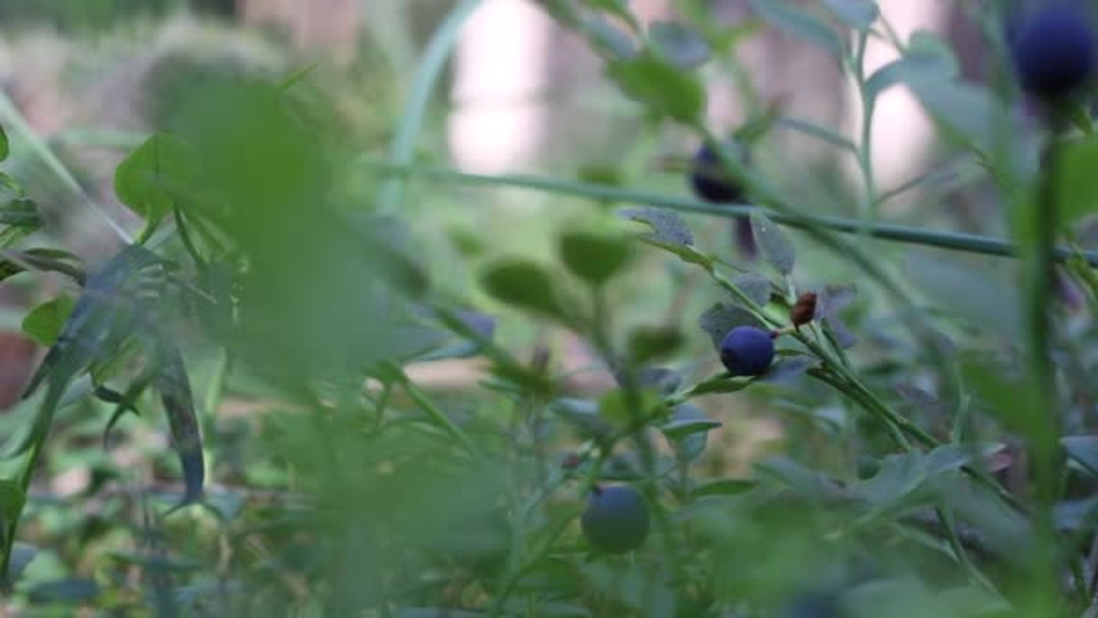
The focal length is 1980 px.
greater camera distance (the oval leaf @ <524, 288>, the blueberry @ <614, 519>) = blueberry
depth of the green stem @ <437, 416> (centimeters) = 27.6
